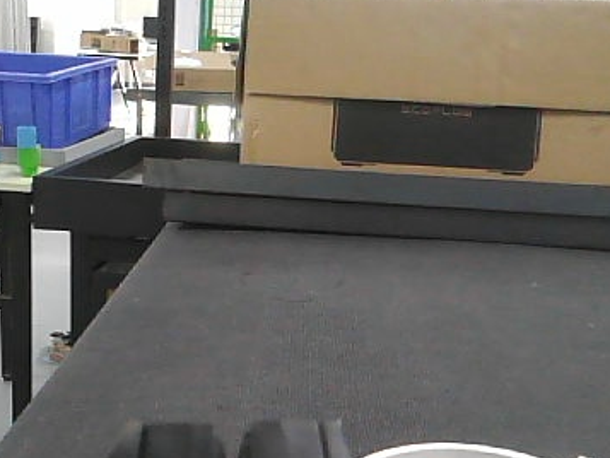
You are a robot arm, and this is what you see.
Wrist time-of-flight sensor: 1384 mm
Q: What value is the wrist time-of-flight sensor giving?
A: The wrist time-of-flight sensor reads 1384 mm.
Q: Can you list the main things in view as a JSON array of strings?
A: ["blue plastic bin", "large cardboard box", "dark flat surface", "small green object", "black gripper fingers", "white curved rim"]
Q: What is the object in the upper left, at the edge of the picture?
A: It's a blue plastic bin.
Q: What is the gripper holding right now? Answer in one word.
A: Nothing
Q: What distance is pixel [170, 375] from the camera at? Reply in plain English.
A: Pixel [170, 375] sits about 62.1 cm away.
